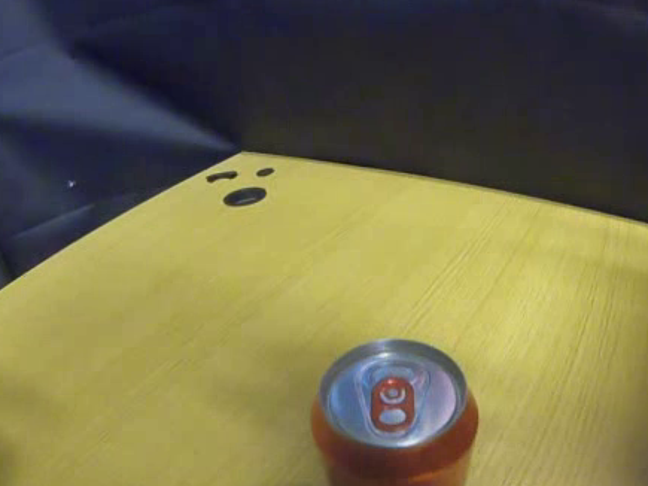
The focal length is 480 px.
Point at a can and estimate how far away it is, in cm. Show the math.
Pixel: (394, 409)
Edge pixels: (316, 444), (472, 444)
Size in the image = 472 - 316 = 156 px
Real size: about 5.2 cm
Distance from the camera = focal length * real size / size in the image = 480 * 5.2 / 156 = 16.0 cm
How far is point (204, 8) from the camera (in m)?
0.42
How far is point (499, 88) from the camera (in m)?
0.38
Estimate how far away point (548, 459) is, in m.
0.24
